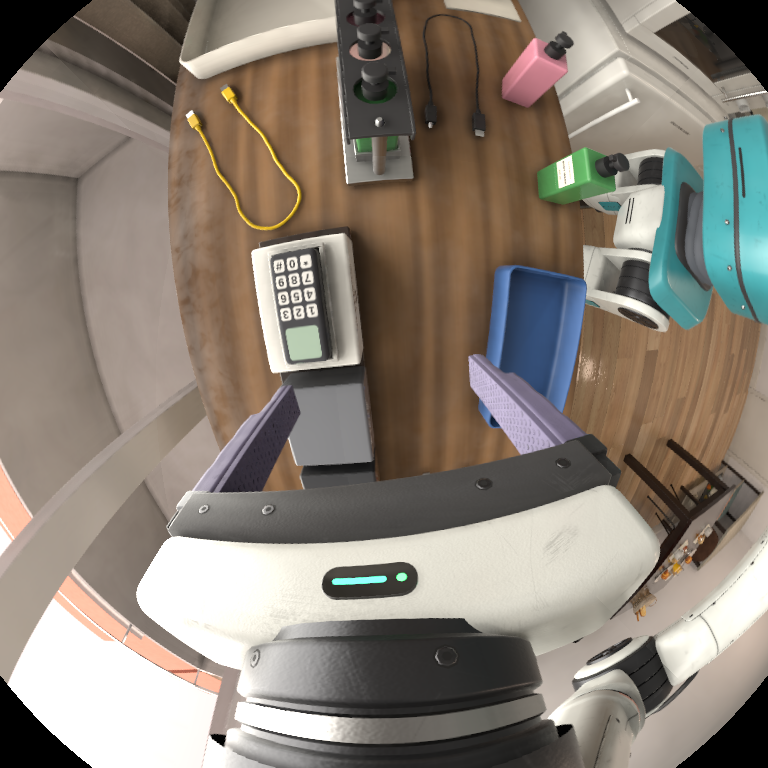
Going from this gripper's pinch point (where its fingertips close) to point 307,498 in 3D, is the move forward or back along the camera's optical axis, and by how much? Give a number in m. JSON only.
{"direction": "back", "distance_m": 0.134}

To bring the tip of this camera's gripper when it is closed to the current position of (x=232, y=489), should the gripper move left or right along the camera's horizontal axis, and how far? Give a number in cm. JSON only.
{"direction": "left", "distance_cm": 6.3}

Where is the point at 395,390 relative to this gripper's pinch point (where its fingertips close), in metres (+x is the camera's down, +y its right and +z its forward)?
(0.008, 0.017, 0.189)

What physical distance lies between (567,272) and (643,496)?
8.922ft

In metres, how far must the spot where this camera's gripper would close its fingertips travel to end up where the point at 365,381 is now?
0.132

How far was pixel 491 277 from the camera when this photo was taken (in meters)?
0.342

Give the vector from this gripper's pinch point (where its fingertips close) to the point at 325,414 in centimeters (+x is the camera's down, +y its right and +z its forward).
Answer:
(3.3, -6.4, 11.1)

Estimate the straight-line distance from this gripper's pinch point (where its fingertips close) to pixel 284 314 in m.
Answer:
0.123

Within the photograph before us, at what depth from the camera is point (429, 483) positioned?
0.073 meters

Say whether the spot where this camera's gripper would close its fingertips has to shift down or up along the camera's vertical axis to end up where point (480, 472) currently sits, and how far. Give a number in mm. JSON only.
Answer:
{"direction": "down", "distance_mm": 23}

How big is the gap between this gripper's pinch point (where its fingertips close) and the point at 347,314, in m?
0.106

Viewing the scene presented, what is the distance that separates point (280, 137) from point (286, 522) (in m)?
0.423

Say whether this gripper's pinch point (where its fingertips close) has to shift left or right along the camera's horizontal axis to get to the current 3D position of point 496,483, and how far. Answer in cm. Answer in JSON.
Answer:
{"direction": "right", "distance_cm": 3.0}

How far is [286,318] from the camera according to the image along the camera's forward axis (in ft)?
0.846

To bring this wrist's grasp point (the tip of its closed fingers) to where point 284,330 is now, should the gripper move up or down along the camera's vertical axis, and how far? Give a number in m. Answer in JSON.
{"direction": "up", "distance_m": 0.052}

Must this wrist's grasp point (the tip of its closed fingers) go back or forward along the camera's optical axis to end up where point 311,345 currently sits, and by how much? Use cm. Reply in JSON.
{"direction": "forward", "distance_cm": 6.0}

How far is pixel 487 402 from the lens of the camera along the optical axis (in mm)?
172

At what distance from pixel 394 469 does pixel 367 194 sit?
396 mm

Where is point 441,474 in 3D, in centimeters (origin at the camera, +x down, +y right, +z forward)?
(2.5, 1.6, 7.6)

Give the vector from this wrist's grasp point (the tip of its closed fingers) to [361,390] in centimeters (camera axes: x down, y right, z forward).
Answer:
(0.6, -2.2, 10.2)
